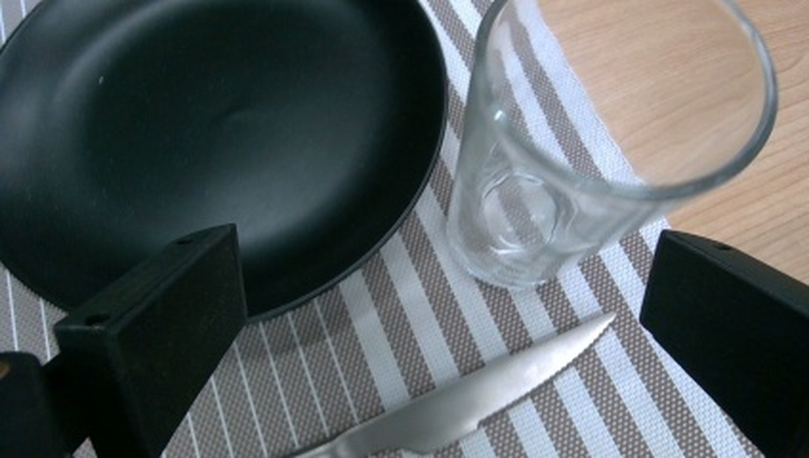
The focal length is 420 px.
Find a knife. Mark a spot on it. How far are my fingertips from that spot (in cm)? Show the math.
Where the fingertips would meet: pixel (439, 256), depth ≈ 11.4 cm
Knife: pixel (422, 426), depth ≈ 16.2 cm
Ahead = object depth - fingertip depth = 16.2 - 11.4 = 4.8 cm
Right of the fingertips ≈ -0.3 cm
Down from the fingertips ≈ 7.0 cm
Straight-line distance = √(ahead² + right² + down²) = √(4.8² + (-0.3)² + 7.0²) = 8.5 cm
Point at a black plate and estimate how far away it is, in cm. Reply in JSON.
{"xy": [203, 113], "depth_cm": 20.7}
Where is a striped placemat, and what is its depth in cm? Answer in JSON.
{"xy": [411, 325], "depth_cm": 17.8}
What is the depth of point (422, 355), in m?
0.174
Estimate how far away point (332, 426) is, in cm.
16.6
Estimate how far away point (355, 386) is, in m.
0.170
